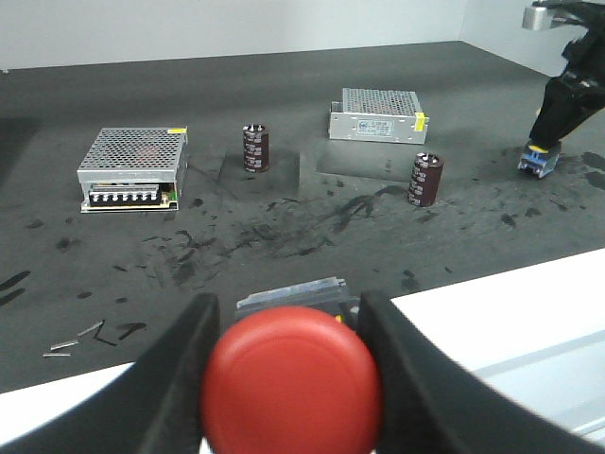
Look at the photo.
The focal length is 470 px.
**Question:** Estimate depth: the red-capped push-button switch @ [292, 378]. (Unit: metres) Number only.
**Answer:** 0.091

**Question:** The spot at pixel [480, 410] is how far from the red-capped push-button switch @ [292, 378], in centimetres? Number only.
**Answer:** 3.5

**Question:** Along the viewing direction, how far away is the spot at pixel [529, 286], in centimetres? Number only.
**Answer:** 37.5

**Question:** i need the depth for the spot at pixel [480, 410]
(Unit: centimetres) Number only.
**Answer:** 6.9

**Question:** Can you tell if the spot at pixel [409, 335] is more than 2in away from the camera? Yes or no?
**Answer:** yes

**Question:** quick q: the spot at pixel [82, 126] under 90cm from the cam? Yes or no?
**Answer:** yes

